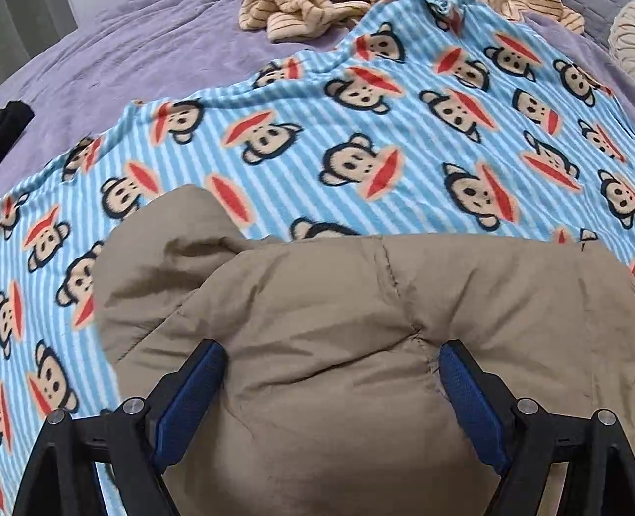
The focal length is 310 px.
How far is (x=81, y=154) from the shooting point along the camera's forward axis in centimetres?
28.7

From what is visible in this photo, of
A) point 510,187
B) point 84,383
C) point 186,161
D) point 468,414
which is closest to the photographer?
point 468,414

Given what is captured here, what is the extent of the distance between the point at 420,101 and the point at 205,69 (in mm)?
326

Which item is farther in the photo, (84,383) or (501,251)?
(84,383)

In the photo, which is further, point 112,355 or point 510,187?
point 510,187

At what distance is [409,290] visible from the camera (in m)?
0.113

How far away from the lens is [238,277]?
11.5cm

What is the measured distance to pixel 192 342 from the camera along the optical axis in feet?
0.363

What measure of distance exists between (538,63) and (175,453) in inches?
20.98

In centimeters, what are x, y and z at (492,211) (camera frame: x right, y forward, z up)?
(16.0, 24.5, 4.3)

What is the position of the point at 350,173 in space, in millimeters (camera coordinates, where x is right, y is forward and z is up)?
(30, 273, 78)

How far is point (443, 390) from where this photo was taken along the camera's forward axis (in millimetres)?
95

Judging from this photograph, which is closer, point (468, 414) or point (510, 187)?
point (468, 414)

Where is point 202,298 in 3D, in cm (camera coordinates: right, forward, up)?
(-4.5, 11.3, -1.6)

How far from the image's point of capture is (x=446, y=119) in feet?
0.927

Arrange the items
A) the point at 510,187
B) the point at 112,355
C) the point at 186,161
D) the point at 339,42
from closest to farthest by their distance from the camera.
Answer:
the point at 112,355, the point at 510,187, the point at 186,161, the point at 339,42

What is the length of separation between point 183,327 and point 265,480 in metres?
0.066

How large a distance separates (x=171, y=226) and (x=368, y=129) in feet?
0.770

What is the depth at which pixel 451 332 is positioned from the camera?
4.32 inches

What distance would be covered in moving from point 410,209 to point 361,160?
72mm

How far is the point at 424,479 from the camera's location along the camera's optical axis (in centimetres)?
7.9

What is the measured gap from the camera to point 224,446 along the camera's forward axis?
92mm

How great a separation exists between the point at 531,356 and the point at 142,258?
17.0cm
